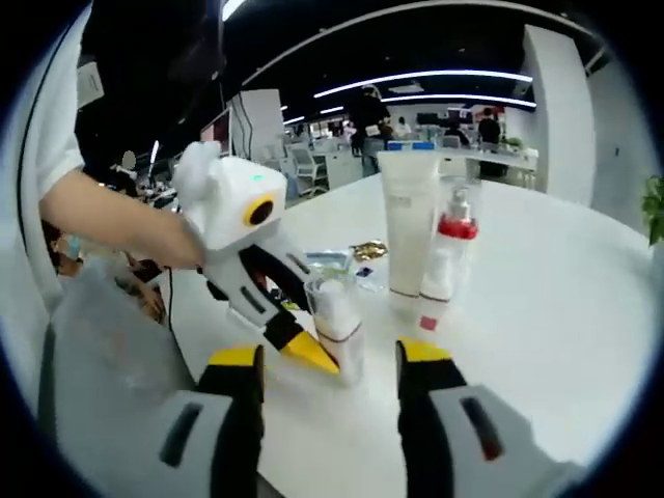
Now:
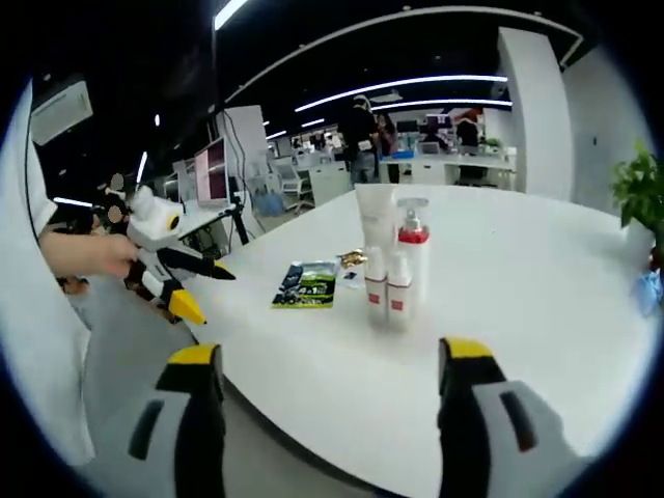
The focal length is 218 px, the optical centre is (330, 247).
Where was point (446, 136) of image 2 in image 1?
[467, 131]
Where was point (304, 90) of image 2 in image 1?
[324, 76]
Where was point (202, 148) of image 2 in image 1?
[208, 123]
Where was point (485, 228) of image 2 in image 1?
[516, 228]
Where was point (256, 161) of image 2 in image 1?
[272, 144]
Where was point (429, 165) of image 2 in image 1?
[449, 158]
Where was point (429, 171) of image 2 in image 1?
[449, 164]
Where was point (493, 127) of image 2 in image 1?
[514, 127]
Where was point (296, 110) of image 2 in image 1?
[315, 96]
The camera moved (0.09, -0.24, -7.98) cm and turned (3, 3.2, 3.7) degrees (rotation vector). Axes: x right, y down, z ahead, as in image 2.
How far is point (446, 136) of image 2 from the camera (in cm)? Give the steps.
In image 1: (467, 131)
Lens distortion: too large to triangulate
Estimated depth: about 341.2 cm
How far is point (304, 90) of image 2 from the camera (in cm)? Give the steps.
In image 1: (324, 76)
Lens distortion: too large to triangulate
Estimated depth: about 381.3 cm
